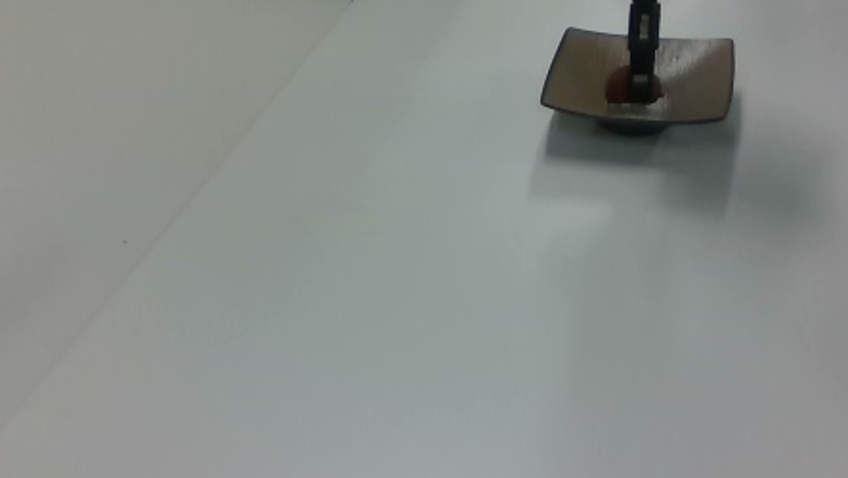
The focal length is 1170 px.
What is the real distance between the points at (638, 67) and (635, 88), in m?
0.045
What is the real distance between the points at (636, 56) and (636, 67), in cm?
2.2
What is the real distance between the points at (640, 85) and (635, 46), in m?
0.072
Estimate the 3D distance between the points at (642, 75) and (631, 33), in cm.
5.2
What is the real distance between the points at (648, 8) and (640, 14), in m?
0.011
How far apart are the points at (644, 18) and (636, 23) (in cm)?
1.0
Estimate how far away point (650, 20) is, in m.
1.311
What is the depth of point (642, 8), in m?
1.308
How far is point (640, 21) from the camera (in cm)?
131.7
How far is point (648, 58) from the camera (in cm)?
132.0
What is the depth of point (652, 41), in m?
1.298
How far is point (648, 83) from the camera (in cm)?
137.2
